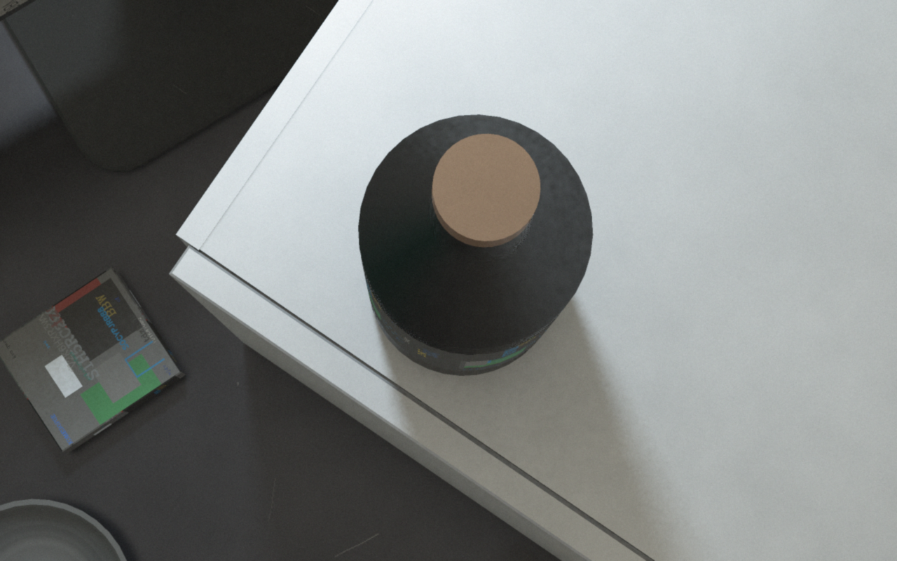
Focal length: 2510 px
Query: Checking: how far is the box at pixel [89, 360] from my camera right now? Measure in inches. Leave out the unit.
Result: 55.6
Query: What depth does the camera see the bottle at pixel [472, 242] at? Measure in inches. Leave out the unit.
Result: 27.7
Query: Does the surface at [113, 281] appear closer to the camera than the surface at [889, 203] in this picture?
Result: No
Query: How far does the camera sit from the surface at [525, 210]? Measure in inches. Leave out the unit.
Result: 27.4
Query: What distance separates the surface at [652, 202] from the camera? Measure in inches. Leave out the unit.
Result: 39.4
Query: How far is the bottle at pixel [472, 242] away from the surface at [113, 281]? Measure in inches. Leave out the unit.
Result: 29.1
